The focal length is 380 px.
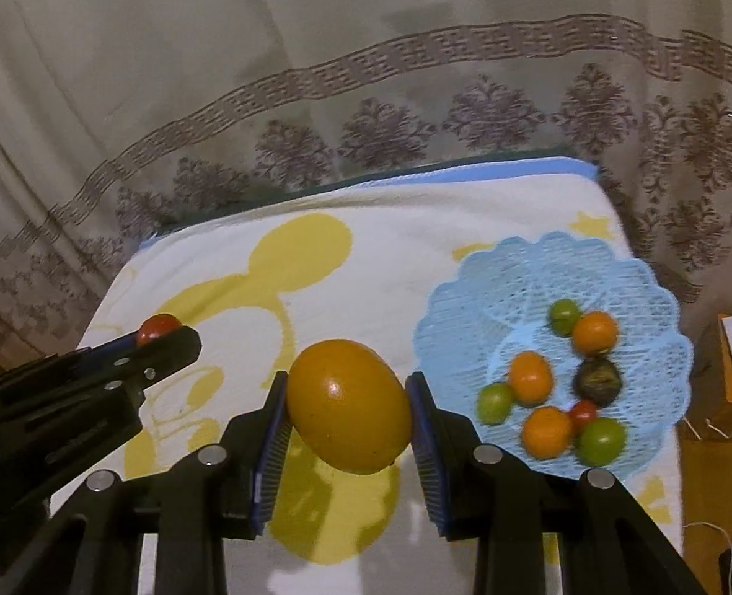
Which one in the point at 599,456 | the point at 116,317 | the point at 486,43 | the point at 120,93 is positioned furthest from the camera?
the point at 116,317

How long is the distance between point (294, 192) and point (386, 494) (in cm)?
50.0

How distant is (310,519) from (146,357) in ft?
0.693

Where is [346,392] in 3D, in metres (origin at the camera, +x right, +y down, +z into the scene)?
(-0.005, 0.025, 0.101)

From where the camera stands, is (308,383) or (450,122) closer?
(308,383)

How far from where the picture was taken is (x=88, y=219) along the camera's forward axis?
0.572 meters

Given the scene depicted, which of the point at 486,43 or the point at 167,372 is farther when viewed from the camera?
the point at 486,43

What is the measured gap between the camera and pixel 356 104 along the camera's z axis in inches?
18.23

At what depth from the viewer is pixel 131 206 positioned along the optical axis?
653 millimetres

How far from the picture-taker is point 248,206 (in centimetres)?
64.9

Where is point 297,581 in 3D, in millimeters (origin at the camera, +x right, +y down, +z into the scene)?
(-52, 229, 241)

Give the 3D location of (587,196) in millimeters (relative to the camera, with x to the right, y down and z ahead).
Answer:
(256, -114, 375)

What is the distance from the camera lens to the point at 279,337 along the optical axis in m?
0.407

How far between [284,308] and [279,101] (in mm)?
300

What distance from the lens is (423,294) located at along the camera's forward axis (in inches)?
14.67

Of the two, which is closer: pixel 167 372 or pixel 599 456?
pixel 167 372

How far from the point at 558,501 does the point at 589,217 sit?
14.82 inches

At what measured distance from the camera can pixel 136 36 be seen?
374 mm

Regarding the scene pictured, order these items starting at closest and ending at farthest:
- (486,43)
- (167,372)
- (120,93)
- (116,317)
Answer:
(167,372)
(486,43)
(120,93)
(116,317)

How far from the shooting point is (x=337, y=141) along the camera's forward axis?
523 millimetres

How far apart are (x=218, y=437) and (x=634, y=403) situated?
0.381 metres

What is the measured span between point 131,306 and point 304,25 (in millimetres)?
492

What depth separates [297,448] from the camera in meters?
0.320
